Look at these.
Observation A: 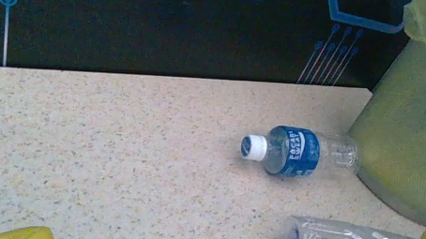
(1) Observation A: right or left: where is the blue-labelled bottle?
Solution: Right
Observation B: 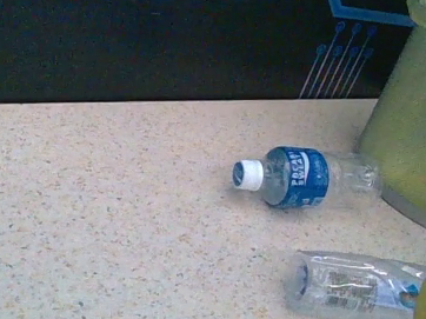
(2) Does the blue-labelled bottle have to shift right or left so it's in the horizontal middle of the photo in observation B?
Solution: Left
